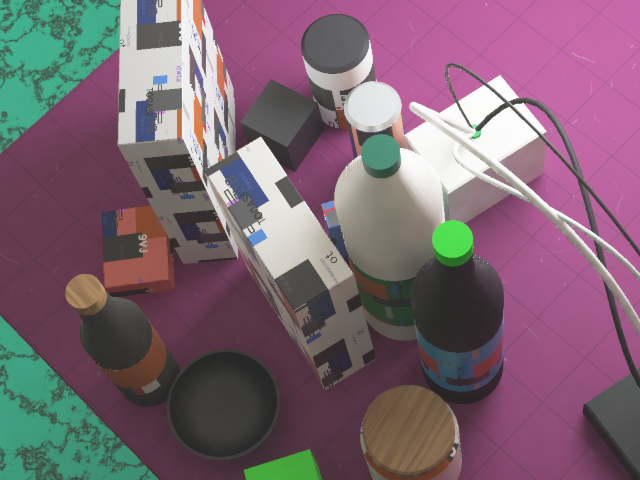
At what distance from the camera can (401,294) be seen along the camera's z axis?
119.6 centimetres

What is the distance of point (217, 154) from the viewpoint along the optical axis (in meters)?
1.293

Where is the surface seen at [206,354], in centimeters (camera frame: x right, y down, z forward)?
(-10.7, 10.8, 129.7)

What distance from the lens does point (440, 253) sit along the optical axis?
1014mm

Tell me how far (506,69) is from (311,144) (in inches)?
8.48

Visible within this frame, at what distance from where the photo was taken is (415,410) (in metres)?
1.161

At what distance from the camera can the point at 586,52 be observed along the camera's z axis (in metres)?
1.408

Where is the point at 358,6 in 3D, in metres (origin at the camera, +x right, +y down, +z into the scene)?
(0.041, -0.249, 1.462)

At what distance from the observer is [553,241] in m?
1.330

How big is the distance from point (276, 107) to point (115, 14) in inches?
47.63

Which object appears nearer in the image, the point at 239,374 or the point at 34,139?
the point at 239,374

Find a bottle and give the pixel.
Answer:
[388, 228]

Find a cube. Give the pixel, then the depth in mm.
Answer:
(284, 123), 1353 mm

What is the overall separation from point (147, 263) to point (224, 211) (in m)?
0.169

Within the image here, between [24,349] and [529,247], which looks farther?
[24,349]

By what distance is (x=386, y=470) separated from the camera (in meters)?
1.150

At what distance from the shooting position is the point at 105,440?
2.174 metres

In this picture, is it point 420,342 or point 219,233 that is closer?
point 420,342

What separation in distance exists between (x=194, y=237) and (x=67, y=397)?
3.216 ft
